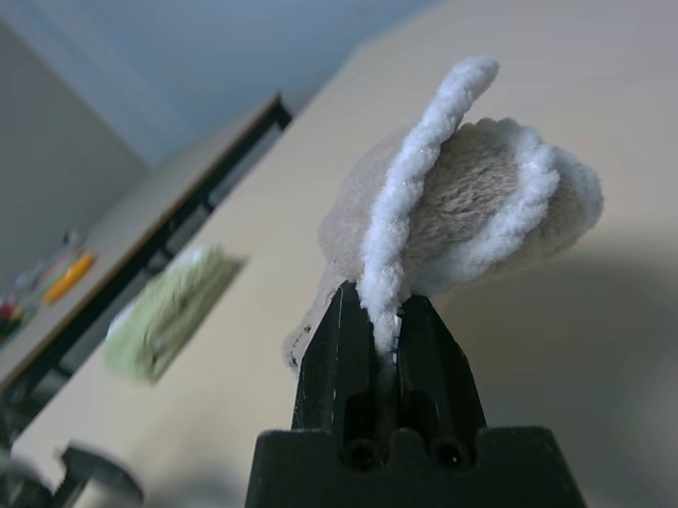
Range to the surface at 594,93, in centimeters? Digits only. 33.5
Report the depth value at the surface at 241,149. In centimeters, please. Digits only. 120.3
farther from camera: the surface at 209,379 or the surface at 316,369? surface at 209,379
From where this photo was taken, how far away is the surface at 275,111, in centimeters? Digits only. 131.8
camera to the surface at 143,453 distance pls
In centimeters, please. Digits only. 34.6
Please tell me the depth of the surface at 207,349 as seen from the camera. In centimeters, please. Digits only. 40.9
